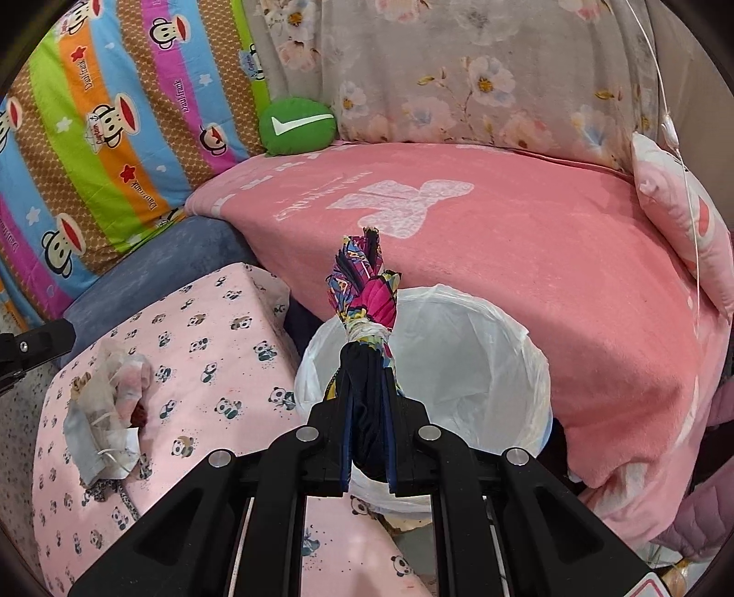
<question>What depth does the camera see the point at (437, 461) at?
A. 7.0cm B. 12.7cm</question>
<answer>A</answer>
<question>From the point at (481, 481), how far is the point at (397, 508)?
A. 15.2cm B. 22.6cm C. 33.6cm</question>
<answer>A</answer>
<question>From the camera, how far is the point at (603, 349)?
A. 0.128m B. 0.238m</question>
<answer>B</answer>
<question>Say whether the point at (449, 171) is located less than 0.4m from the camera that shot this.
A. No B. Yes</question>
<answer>A</answer>
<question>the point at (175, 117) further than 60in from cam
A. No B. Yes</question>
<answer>A</answer>
